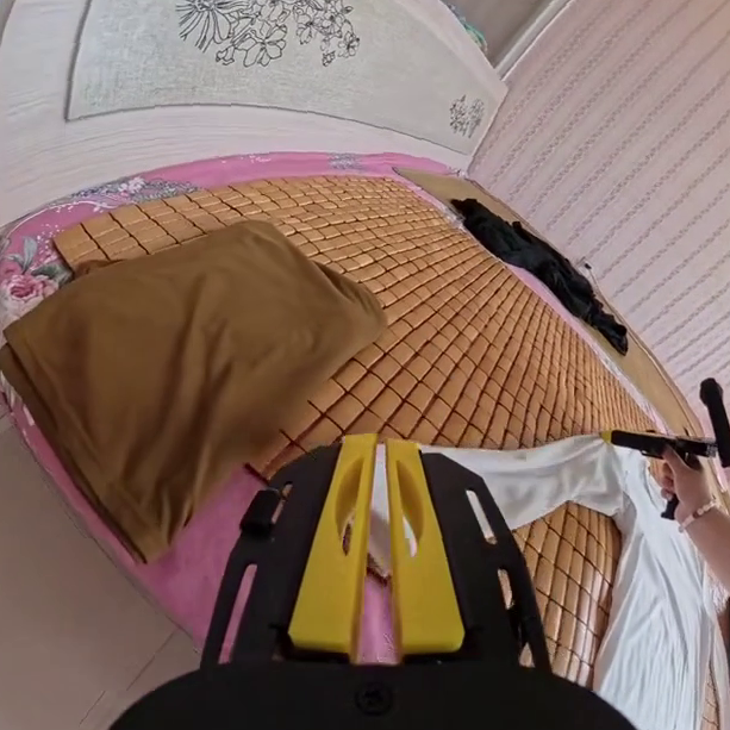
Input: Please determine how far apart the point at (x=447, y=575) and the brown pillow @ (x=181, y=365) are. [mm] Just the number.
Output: 247
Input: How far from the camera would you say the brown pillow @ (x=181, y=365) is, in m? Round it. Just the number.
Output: 0.24
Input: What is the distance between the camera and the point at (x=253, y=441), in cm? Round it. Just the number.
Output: 24
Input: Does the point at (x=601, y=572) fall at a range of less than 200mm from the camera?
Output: no
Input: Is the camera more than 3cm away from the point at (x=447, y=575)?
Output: yes
